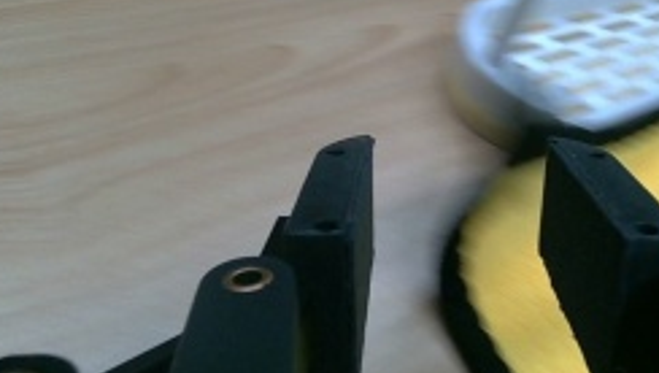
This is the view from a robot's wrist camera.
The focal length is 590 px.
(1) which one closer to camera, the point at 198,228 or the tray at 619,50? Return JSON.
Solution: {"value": "point at 198,228"}
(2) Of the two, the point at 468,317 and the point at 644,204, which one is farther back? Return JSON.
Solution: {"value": "point at 468,317"}
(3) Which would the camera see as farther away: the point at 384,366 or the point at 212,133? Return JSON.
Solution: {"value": "point at 212,133"}
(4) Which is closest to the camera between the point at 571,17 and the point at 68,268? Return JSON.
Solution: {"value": "point at 68,268"}
